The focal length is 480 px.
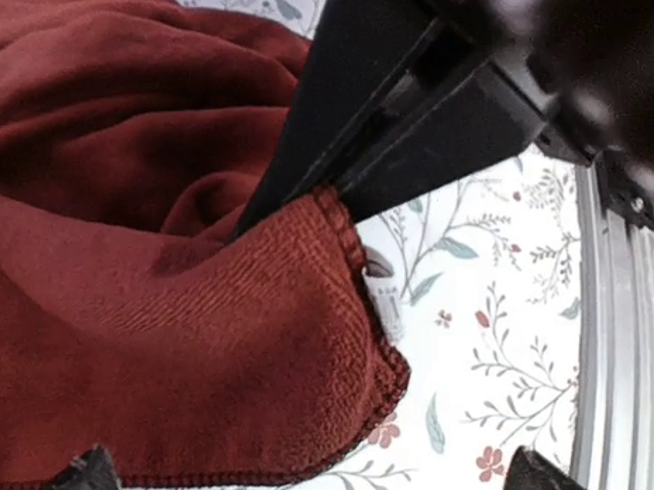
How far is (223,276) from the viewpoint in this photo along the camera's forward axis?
0.354 feet

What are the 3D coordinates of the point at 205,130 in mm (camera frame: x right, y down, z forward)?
(-60, -56, 226)

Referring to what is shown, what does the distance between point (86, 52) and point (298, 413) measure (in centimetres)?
19.7

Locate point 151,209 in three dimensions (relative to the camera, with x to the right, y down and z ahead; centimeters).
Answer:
(-8.2, -1.7, 21.5)

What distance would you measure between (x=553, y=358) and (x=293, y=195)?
224mm

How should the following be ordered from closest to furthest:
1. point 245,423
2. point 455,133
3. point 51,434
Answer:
point 455,133, point 245,423, point 51,434

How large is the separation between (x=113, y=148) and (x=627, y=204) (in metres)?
0.376

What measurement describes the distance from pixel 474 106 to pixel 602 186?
33.0cm

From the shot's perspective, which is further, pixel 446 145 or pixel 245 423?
pixel 245 423

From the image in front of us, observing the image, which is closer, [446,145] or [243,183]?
[446,145]

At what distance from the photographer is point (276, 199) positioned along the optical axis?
107mm

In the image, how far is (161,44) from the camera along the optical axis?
22.0 centimetres

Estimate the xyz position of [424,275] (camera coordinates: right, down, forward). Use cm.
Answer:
(5.3, 1.6, 25.8)

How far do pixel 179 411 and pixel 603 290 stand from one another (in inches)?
11.21

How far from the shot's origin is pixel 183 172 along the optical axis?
0.737 ft

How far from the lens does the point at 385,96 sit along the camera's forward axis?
9.2 cm

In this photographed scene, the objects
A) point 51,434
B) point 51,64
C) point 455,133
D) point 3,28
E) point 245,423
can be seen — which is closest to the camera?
point 455,133

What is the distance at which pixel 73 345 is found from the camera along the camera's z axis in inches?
7.01

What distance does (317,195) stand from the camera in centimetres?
10.2

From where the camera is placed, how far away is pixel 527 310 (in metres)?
0.269

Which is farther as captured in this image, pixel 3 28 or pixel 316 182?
pixel 3 28

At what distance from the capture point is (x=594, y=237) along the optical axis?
1.054ft

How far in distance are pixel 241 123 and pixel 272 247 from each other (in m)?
0.146
